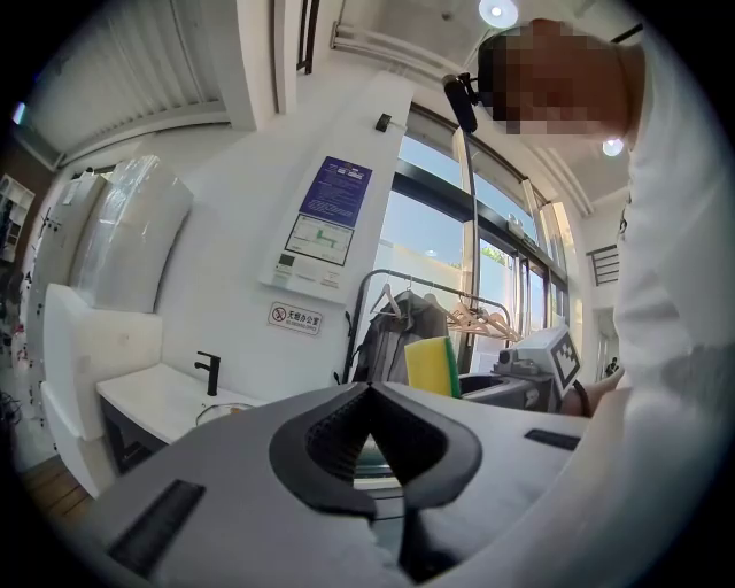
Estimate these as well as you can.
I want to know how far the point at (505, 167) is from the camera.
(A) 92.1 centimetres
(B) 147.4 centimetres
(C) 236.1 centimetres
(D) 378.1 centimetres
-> (C) 236.1 centimetres
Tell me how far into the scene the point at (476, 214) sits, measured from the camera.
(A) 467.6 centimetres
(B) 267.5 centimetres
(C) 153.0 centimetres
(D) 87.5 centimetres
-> (C) 153.0 centimetres
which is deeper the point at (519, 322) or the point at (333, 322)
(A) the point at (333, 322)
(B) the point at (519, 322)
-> (B) the point at (519, 322)
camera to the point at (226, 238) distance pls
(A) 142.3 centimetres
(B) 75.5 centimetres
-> (B) 75.5 centimetres
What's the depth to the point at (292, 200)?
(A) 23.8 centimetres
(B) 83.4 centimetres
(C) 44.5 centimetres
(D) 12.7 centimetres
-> (B) 83.4 centimetres
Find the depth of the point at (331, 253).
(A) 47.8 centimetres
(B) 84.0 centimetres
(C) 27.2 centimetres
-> (B) 84.0 centimetres
